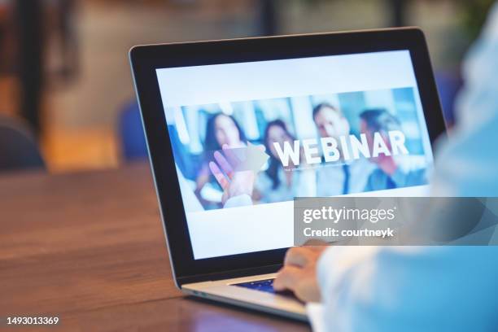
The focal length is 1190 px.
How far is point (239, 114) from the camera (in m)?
1.24
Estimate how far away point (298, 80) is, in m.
1.28
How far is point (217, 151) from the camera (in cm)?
122.4
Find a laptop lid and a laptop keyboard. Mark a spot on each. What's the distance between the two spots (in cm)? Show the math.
Laptop lid: pixel (291, 128), depth ≈ 124.8 cm
Laptop keyboard: pixel (264, 287), depth ≈ 116.2 cm
Difference in the image plane ≈ 16.1 cm
Depth difference = 124.8 − 116.2 = 8.6 cm
Straight-line distance = √(difference in the image plane² + depth difference²) = √(16.1² + 8.6²) = 18.3 cm
